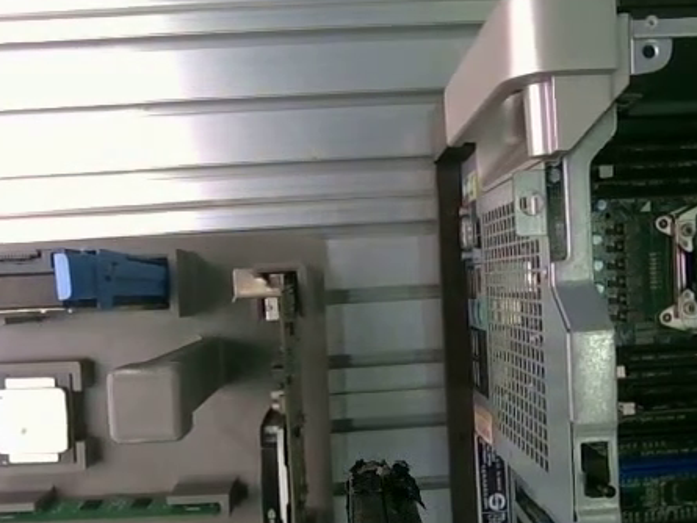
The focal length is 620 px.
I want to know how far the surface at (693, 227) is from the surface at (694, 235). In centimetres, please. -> They're about 0.6 centimetres apart.
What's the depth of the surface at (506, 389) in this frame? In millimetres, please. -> Close to 293 millimetres.
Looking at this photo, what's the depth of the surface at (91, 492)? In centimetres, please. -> I'd estimate 36.3 centimetres.
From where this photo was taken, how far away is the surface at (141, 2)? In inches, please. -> I'd say 15.1 inches.
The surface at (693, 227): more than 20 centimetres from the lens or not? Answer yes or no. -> Yes
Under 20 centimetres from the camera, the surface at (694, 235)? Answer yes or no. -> No
